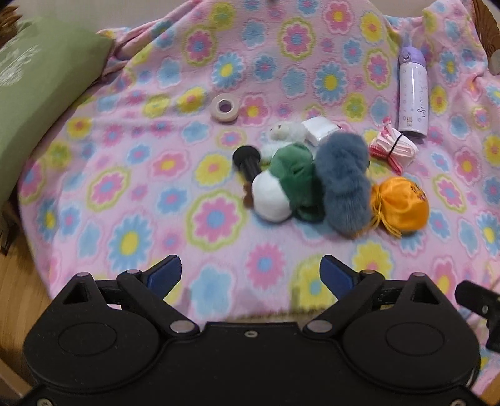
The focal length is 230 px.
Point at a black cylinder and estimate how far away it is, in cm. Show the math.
Pixel: (248, 162)
Opposite edges: (238, 170), (260, 154)
Span in the image = sqrt((260 - 238)^2 + (170 - 154)^2) = 27 px
Real span ≈ 3.6 cm
Distance from the camera = focal length * real span / span in the image = 230 * 3.6 / 27 = 30.7 cm
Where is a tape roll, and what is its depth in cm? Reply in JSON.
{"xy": [225, 108], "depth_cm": 38.8}
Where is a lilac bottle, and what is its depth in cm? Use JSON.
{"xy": [412, 97], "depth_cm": 33.0}
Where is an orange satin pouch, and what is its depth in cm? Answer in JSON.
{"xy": [402, 205], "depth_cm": 22.3}
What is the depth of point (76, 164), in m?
0.305
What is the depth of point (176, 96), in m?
0.386
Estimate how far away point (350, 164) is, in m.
0.200
